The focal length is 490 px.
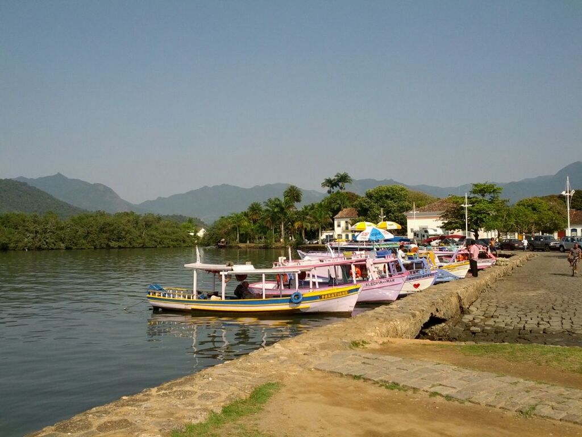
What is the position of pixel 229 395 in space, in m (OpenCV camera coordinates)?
(-0.94, 2.70, 7.49)

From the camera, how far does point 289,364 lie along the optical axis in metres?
9.35

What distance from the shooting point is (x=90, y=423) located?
6414 mm

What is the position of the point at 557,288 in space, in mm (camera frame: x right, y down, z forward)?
(12630, 3302, 23312)

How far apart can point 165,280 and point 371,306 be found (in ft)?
67.3

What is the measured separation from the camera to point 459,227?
63.4 metres

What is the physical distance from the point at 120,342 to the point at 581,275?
25255 millimetres

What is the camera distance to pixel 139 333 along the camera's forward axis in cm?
2030

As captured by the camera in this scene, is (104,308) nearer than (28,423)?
No

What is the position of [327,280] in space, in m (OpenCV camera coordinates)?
(2.05, 3.53, 27.86)

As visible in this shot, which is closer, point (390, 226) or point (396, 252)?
point (396, 252)

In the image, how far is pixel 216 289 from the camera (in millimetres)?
35156

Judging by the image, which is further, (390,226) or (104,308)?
(390,226)

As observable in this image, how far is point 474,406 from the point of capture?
7047mm

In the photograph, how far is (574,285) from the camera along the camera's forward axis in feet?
78.0

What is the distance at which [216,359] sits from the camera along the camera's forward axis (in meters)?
15.4

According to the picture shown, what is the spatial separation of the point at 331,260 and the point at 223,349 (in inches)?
444

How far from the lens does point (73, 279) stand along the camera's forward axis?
42406mm

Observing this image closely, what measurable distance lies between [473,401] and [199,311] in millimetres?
18064

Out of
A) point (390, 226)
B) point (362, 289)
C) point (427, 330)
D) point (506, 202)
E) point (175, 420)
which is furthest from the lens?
point (506, 202)

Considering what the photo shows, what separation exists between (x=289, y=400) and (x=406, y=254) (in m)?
26.8

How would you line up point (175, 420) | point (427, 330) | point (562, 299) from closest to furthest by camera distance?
point (175, 420) → point (427, 330) → point (562, 299)

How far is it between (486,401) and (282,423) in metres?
3.00
